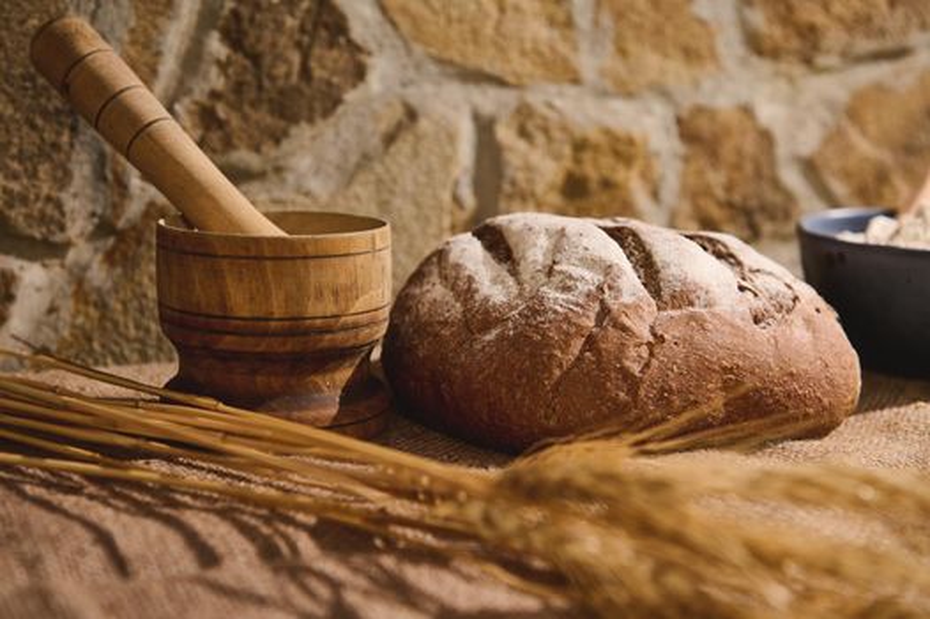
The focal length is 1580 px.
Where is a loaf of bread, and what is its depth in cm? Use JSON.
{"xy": [609, 331], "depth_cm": 74.2}
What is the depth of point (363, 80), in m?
0.96
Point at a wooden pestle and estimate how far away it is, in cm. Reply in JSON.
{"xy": [140, 128], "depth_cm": 75.0}
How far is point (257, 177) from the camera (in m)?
0.94
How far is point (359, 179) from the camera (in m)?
0.97
